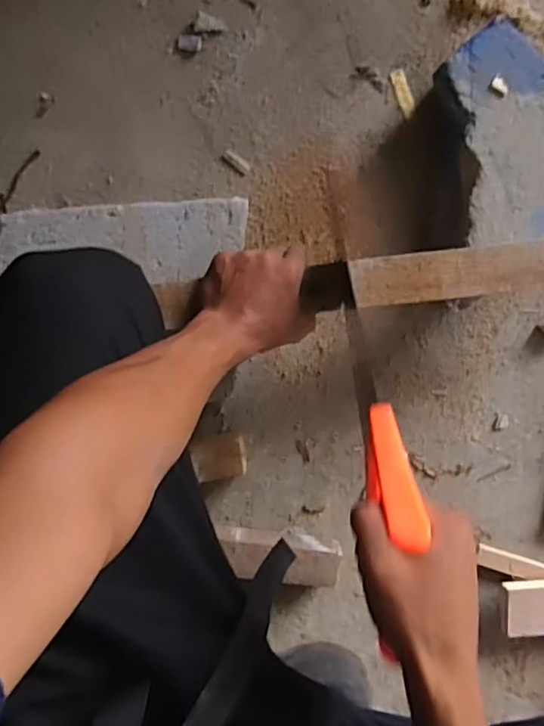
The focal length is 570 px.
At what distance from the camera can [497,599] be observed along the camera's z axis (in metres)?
0.649

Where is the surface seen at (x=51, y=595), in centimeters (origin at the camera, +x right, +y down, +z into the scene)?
(-8.7, 9.1, 22.6)

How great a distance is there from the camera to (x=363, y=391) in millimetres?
659

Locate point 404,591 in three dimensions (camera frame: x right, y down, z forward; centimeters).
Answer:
(7.1, 12.2, 30.8)

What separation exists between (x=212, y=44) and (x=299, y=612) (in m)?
0.647

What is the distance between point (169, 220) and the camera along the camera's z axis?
0.567 m

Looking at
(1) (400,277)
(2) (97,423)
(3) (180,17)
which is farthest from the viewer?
(3) (180,17)

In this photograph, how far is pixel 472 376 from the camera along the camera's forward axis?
2.161 feet

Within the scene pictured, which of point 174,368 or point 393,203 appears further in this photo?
point 393,203

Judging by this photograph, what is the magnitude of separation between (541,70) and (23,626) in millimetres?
631

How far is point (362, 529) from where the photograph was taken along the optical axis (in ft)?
1.078

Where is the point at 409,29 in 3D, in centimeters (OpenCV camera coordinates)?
(15.2, -36.7, 63.2)

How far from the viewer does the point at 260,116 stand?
63.3 centimetres

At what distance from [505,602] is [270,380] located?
360 millimetres

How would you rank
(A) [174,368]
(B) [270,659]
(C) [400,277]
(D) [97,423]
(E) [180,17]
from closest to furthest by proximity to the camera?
(D) [97,423], (A) [174,368], (B) [270,659], (C) [400,277], (E) [180,17]

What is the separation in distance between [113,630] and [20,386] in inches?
6.87

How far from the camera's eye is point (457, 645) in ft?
1.021

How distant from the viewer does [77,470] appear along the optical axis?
26.1 cm

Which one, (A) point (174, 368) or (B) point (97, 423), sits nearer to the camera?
(B) point (97, 423)

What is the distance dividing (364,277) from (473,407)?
0.235 meters

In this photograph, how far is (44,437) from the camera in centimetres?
26.5

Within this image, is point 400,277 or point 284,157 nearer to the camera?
point 400,277

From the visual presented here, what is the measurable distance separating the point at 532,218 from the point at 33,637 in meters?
0.558
